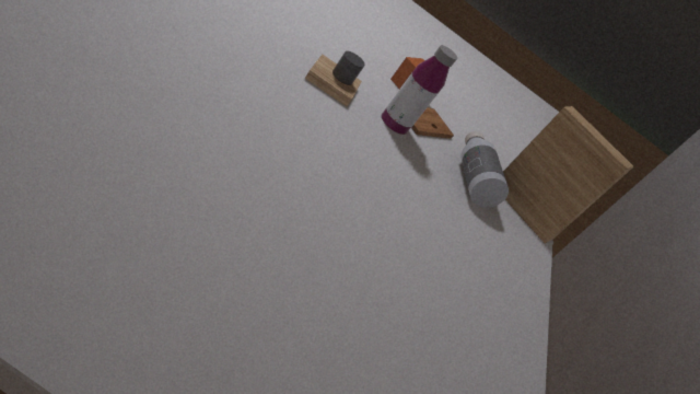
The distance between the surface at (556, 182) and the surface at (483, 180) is 11.7 cm.
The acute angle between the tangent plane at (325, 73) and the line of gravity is 89°.
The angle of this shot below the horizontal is 33°.
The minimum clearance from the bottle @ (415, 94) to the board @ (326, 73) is 5.0 cm.
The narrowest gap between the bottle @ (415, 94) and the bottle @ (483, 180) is 8.5 cm.
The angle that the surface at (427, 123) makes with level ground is 2°.
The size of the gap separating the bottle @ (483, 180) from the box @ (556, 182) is 1.5 cm.
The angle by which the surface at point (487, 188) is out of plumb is 0°.
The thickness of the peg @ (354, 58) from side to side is 3.5 cm.
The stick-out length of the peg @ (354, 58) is 3.4 cm.
